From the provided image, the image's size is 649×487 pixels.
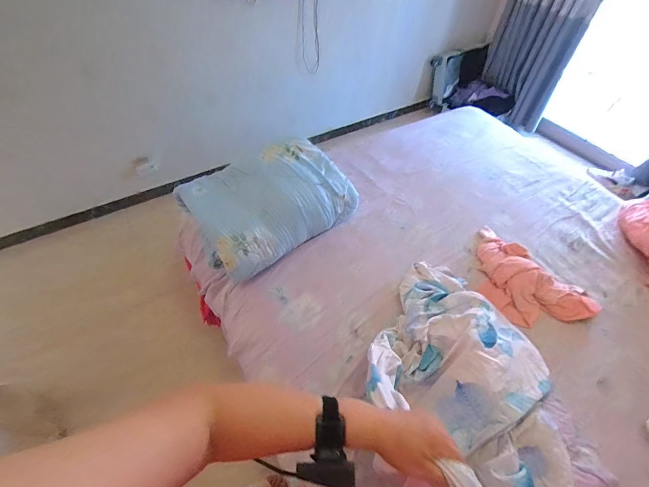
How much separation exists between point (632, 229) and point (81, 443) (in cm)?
177.0

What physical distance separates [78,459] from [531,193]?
1795 mm

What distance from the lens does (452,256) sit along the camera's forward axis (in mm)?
1260

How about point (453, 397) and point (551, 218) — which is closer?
point (453, 397)

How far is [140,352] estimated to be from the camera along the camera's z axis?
168.9 centimetres

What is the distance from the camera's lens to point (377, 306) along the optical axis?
3.646 feet

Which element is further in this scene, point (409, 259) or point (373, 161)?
point (373, 161)

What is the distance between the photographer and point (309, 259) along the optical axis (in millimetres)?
1220

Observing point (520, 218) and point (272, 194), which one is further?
point (520, 218)

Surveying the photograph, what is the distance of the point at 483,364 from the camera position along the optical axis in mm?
847

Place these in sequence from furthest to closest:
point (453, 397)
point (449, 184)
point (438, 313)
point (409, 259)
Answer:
point (449, 184), point (409, 259), point (438, 313), point (453, 397)

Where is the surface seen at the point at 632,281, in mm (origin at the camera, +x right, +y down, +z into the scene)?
(1201, 146, 1226)

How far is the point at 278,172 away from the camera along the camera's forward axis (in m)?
1.177

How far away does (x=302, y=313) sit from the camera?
3.603 feet

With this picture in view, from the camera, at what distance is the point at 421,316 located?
972mm

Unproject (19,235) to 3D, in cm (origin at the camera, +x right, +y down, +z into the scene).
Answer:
(-195.6, -4.9, 201.7)

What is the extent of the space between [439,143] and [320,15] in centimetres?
109.4

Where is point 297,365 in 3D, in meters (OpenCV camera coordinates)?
(-0.087, 0.386, 0.998)

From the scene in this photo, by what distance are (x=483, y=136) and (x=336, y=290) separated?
1.309 metres

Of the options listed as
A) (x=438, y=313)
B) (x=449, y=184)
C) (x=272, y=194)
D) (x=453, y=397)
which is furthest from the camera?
(x=449, y=184)

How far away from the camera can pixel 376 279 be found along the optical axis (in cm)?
118.9

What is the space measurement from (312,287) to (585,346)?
0.942 metres

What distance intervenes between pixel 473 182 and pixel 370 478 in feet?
4.261
